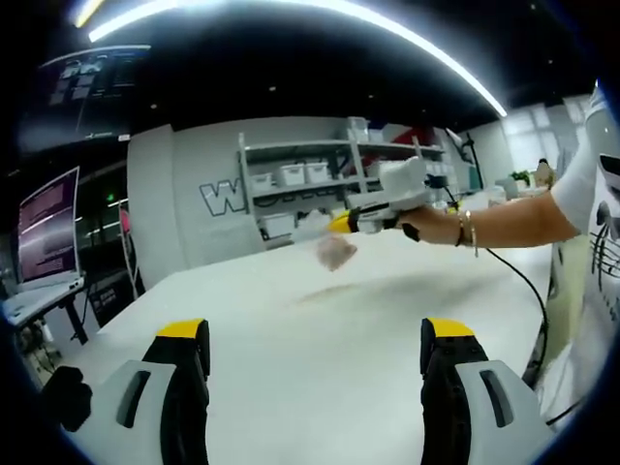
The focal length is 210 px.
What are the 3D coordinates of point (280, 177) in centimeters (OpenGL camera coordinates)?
(-46.0, 75.8, -266.8)

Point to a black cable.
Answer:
(529, 283)

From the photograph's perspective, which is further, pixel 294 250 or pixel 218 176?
pixel 218 176

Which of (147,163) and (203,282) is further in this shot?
(147,163)

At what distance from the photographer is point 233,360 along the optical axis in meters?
0.211

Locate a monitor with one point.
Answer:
(44, 228)

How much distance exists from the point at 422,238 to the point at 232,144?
3.413 metres

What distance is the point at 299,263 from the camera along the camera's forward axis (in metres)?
0.714

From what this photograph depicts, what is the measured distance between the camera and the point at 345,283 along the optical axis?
16.99 inches

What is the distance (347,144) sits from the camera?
2989 millimetres

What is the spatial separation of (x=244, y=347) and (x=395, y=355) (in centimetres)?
19.8

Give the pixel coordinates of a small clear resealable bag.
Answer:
(334, 252)

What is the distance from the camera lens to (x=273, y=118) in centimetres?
327.1

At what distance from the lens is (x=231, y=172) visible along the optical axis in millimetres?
2969

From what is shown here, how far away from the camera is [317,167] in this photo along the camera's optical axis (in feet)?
9.080

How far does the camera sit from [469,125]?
391.2 centimetres

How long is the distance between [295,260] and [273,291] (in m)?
0.320

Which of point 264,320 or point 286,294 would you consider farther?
point 286,294

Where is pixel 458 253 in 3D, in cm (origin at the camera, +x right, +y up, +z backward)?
(36.2, -4.9, -42.2)

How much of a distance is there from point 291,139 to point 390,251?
335.7 centimetres

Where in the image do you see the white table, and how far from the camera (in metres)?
(387, 291), 0.342 metres
